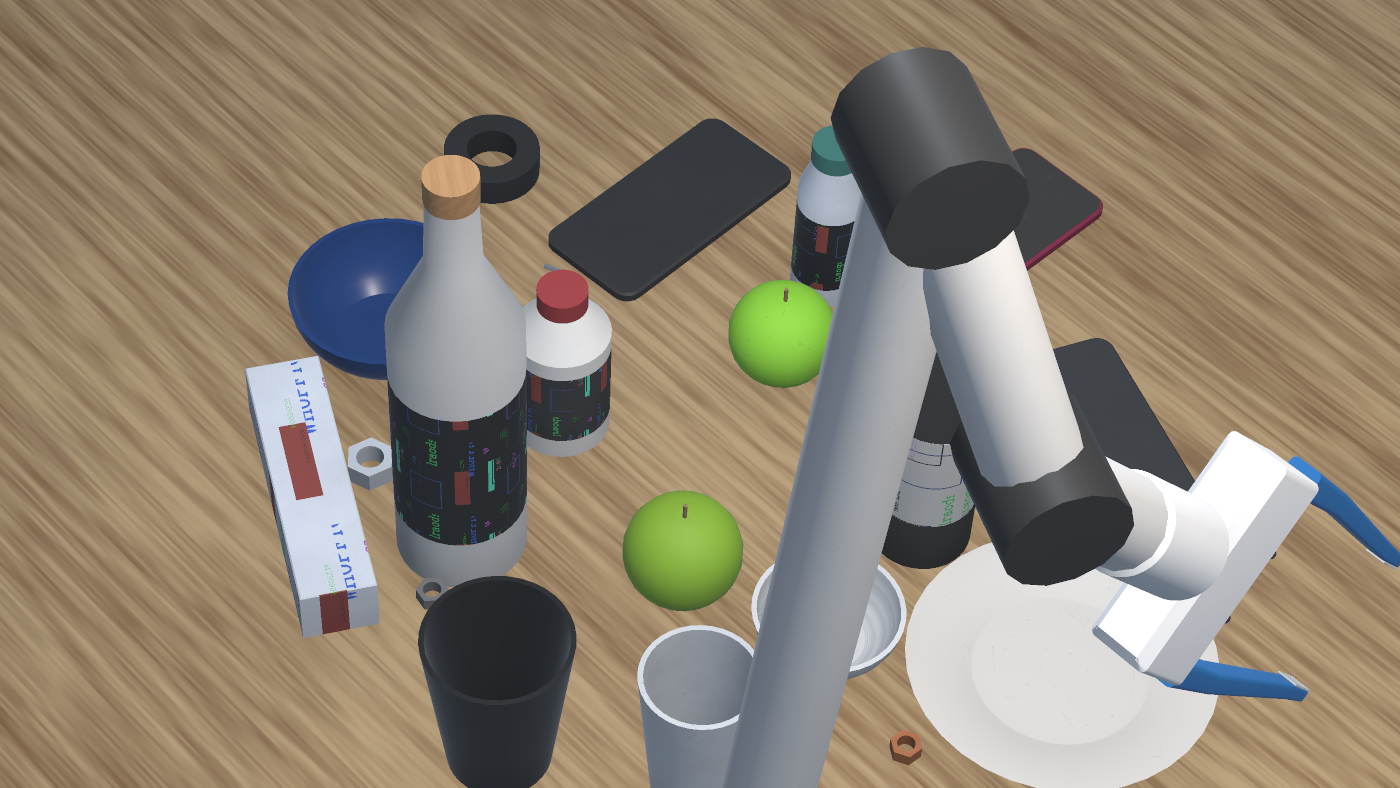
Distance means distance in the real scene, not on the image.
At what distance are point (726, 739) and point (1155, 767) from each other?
256 millimetres

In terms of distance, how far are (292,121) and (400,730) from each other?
48.1cm

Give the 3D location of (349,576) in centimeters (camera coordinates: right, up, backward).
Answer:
(-19.6, -10.2, -179.4)

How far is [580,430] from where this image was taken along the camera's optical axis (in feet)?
6.20

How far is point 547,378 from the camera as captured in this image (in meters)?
1.85

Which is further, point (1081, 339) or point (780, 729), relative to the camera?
point (1081, 339)

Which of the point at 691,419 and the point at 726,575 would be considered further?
the point at 691,419

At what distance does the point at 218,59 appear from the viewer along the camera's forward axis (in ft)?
6.92

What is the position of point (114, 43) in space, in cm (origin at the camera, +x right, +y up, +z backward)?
(-38.7, 23.1, -211.4)

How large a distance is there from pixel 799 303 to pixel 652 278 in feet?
0.39

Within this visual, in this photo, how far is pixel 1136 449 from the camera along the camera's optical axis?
1.91 meters

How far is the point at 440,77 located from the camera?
2105 millimetres

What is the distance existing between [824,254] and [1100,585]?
271 mm

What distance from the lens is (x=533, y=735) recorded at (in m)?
1.70

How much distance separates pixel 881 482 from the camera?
1250 mm

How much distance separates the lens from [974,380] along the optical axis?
3.898 ft

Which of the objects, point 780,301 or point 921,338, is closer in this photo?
point 921,338
